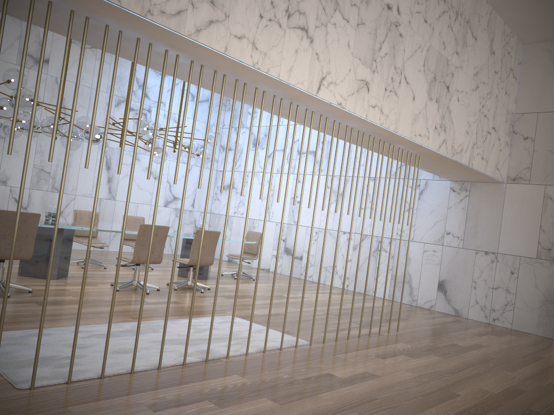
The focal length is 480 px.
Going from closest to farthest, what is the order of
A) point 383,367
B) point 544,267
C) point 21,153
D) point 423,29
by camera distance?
point 383,367 → point 423,29 → point 544,267 → point 21,153

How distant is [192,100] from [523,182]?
8.54m

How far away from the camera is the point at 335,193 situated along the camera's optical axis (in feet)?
36.0

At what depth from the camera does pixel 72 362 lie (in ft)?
10.7

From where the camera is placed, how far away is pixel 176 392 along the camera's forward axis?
3.38 metres

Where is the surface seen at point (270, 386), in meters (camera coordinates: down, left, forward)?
(1.40, 0.05, 3.76)

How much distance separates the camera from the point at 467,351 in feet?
19.6

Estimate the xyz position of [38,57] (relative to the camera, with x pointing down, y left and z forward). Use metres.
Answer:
(-3.19, 5.06, 10.19)

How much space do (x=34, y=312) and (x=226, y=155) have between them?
9.07 feet

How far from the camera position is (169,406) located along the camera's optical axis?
3.12 m

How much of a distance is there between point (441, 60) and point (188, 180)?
8.43 meters

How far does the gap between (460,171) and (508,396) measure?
433cm

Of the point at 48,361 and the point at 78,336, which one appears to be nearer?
the point at 48,361

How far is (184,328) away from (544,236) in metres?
6.20

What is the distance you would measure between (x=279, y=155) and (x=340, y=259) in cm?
327

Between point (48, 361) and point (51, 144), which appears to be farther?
point (48, 361)

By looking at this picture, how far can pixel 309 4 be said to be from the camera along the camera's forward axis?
4.32m

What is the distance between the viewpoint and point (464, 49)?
6780 mm

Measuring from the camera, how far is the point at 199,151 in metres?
8.33

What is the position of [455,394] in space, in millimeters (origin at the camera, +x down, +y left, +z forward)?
(1632, -1561, 4188)

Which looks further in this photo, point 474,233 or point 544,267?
point 474,233

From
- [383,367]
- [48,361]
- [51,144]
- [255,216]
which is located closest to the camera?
[51,144]

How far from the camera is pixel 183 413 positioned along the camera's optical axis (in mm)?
3035
